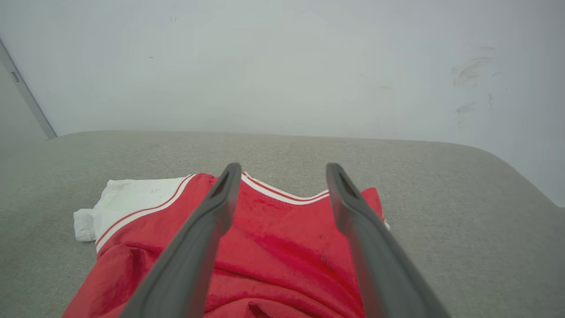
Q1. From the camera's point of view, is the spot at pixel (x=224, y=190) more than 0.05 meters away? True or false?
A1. true

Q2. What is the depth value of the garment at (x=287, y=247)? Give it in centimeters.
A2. 21.4 centimeters

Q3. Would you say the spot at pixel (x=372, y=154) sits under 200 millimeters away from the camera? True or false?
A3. false

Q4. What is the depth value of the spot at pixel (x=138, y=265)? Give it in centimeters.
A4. 21.3 centimeters

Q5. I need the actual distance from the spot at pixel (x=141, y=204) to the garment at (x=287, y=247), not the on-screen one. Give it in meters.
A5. 0.214 meters

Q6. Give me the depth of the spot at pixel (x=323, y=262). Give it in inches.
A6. 7.9 inches

